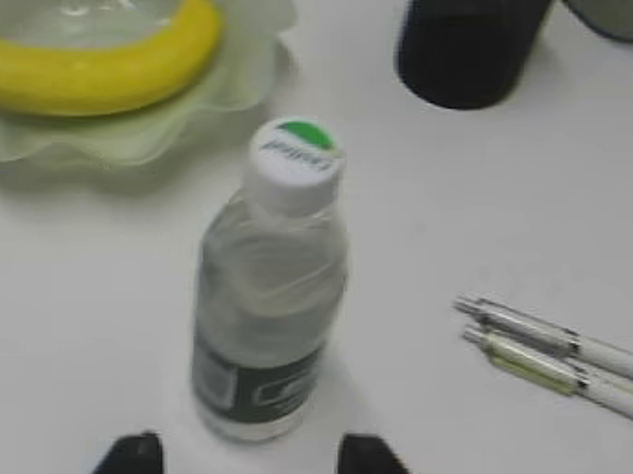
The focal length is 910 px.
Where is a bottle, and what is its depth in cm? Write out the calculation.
Location: (272, 281)
Edge pixels: (200, 274), (343, 285)
Size in the image = √((343 - 200)² + (285 - 274)²) = 143 px
Real size ≈ 5.4 cm
Distance = focal length × real size / size in the image = 910 × 5.4 / 143 = 34.4 cm
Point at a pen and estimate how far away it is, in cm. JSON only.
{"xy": [506, 351], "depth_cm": 44.1}
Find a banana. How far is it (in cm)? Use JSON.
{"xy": [0, 74], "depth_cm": 48.6}
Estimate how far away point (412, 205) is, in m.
0.502
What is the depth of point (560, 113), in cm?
54.6
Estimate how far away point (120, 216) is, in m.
0.491
